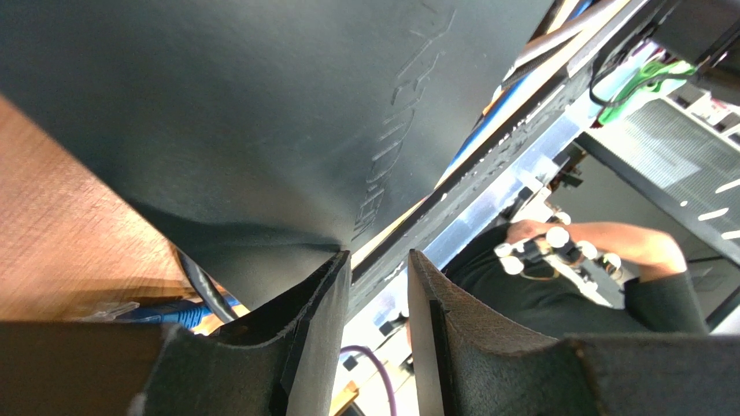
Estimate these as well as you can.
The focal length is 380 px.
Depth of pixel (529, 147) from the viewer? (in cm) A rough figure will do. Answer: That's 45 cm.
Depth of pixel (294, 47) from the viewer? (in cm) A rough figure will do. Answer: That's 6 cm.
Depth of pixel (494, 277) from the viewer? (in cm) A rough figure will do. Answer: That's 88 cm.
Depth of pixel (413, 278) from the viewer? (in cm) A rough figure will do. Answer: That's 12 cm.
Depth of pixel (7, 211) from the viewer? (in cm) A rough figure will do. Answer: That's 7 cm.
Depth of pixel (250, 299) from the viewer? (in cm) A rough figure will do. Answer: That's 13 cm.
